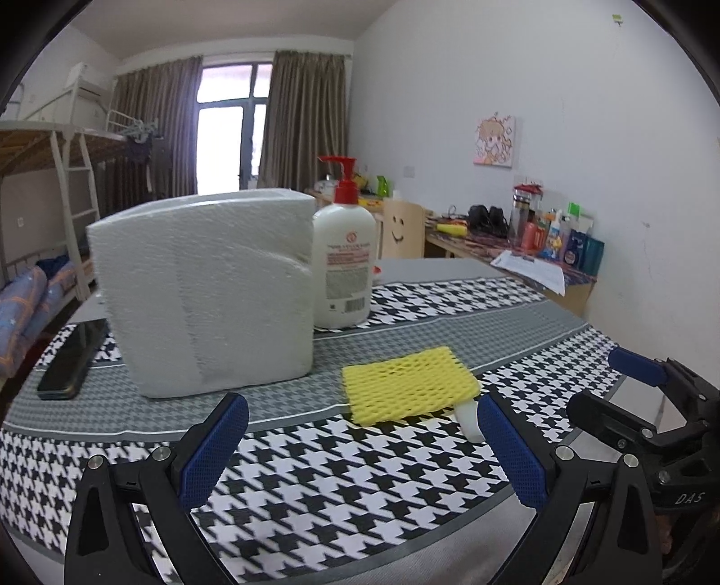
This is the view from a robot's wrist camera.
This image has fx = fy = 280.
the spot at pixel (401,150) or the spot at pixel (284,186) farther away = The spot at pixel (284,186).
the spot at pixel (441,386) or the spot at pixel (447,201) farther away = The spot at pixel (447,201).
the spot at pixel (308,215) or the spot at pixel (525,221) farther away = The spot at pixel (525,221).
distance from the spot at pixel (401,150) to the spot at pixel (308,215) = 92 inches.
